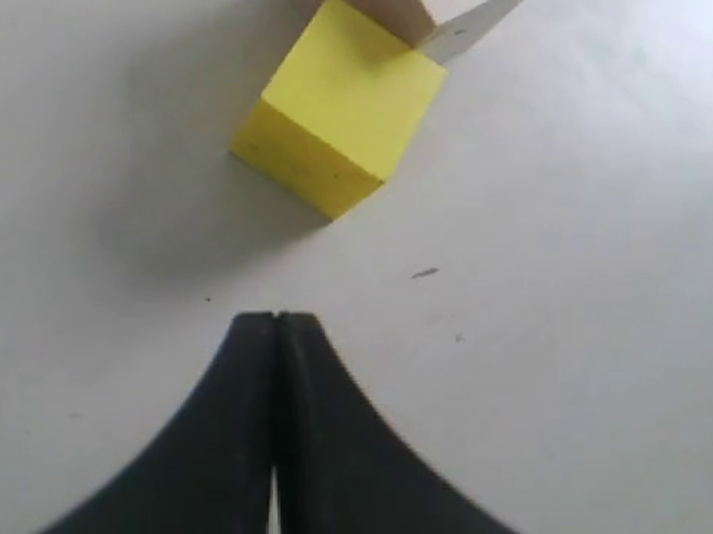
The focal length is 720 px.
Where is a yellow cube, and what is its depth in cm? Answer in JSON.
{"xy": [328, 132], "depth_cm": 28.1}
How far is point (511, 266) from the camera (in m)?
0.352
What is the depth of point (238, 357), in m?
0.098
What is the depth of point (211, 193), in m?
0.325
